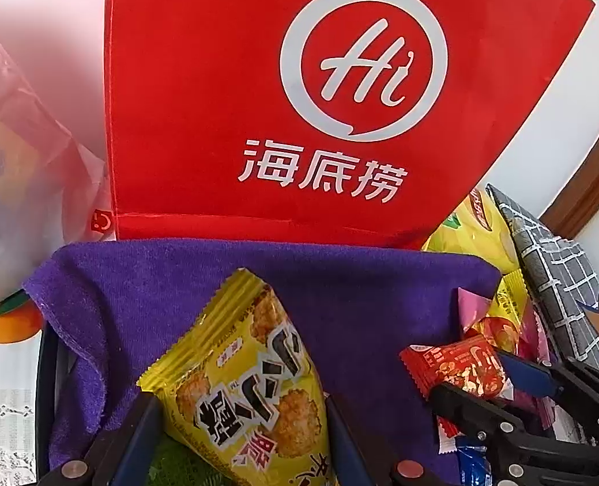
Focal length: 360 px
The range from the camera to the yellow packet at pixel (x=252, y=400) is 10 cm.
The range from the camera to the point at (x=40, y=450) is 10 cm.
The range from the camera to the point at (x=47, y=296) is 14 cm.
